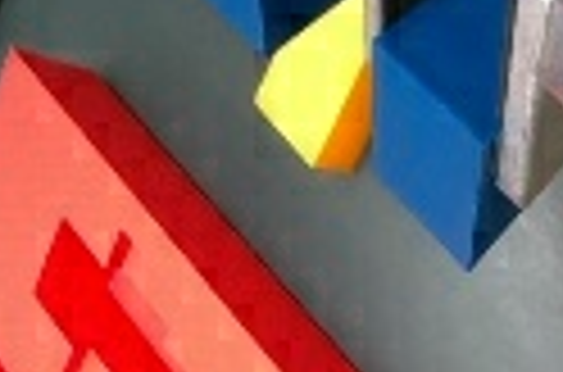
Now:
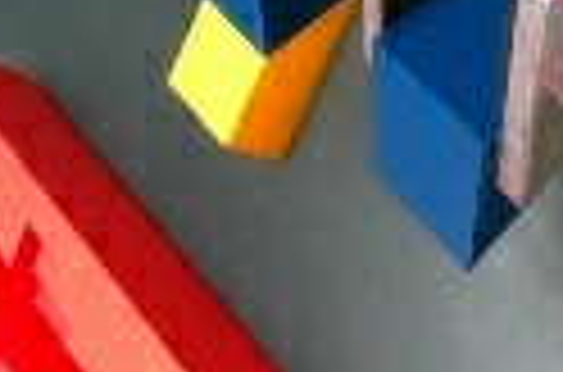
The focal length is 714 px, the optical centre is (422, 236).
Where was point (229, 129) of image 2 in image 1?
[316, 150]
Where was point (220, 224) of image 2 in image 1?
[292, 226]
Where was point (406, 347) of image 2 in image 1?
[471, 347]
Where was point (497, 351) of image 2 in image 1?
[556, 355]
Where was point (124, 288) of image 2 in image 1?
[220, 294]
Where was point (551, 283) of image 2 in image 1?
out of view
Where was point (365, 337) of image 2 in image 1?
[433, 337]
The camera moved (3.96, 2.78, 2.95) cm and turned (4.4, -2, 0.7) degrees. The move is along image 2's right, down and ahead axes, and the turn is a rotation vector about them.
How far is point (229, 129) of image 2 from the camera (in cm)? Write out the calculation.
Same point in image 1: (316, 150)
Lens distortion: small, but non-square pixels can throw off triangulation
Depth: about 27.2 cm
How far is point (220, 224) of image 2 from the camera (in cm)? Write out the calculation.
Same point in image 1: (292, 226)
Lens distortion: small
Corrected for the turn = (292, 226) rotated by (-4.4, 2, -0.7) degrees = (318, 282)
Disparity in x = 318 - 220 = 98 px
Pixels from centre = 318 - 422 = -104 px
Depth = (focal length * move right - pixels from centre * move ahead) / disparity = (714 * 3.96 - (-104) * 2.95) / 98 = (2827.44 - (-306.8)) / 98 = 3134.24 / 98 = 32.0 cm
